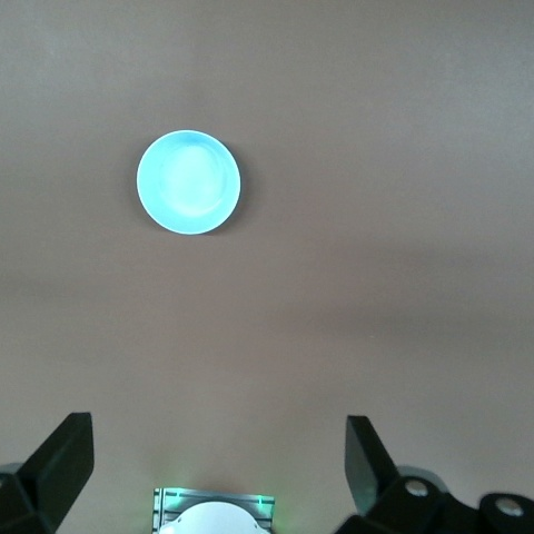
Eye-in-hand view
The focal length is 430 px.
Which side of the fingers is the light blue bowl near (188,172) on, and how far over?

Should be 6cm left.

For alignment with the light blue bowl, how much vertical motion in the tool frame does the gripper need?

Offset is 13cm up.

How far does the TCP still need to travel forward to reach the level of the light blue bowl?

The light blue bowl is 39cm ahead.

